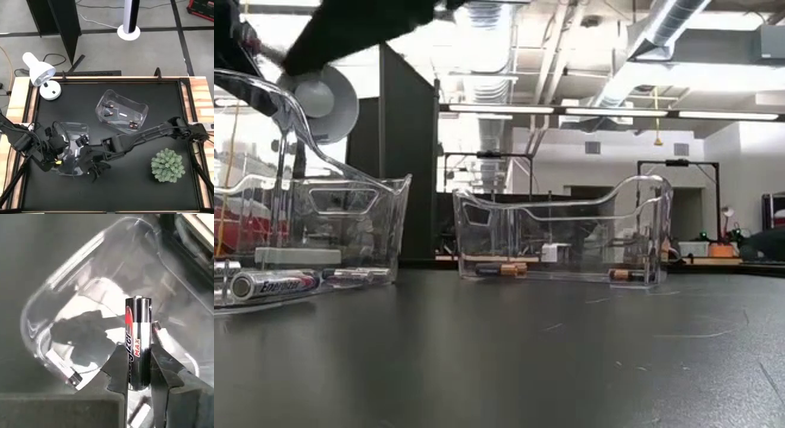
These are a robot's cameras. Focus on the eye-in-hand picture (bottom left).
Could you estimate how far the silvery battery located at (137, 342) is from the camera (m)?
That's 0.102 m.
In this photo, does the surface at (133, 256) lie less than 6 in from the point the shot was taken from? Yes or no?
no
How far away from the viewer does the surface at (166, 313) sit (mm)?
It's 308 mm away.
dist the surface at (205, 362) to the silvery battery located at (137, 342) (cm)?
Roughly 27.2 cm in a straight line.
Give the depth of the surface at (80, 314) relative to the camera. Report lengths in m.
Approximately 0.260 m.
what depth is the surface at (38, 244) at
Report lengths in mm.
Estimated at 269 mm.
